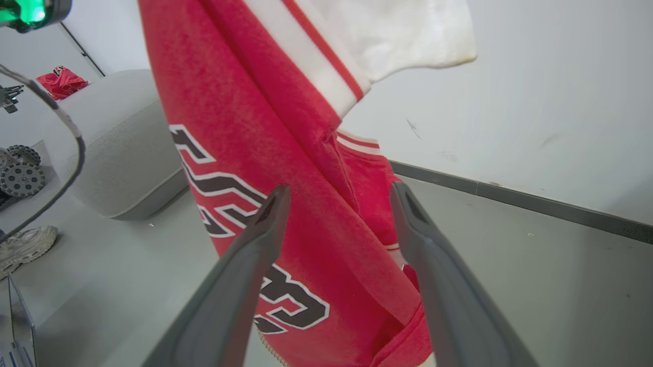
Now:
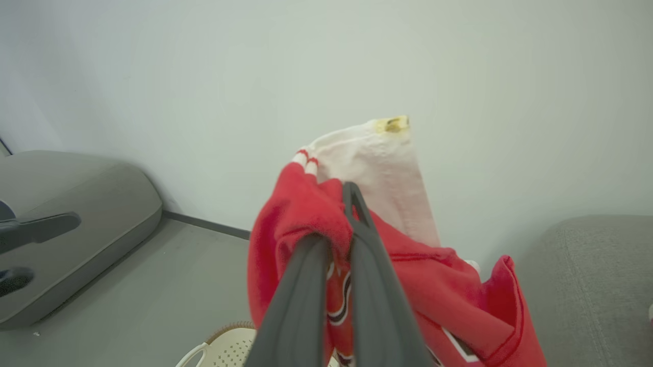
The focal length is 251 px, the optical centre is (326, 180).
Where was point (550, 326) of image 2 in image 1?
out of view
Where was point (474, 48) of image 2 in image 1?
out of view
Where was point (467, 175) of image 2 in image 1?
out of view
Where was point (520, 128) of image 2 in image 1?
out of view
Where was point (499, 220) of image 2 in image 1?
out of view
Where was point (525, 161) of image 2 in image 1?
out of view
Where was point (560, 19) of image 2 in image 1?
out of view
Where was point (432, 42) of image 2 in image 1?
out of view
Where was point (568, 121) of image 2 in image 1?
out of view
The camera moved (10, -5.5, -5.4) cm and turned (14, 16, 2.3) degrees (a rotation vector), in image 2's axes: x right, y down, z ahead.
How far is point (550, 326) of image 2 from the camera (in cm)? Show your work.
Match in image 1: out of view, so can't triangulate
Depth ≈ 30.6 cm
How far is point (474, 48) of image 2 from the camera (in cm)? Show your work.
Match in image 1: out of view, so can't triangulate
Depth ≈ 32.9 cm
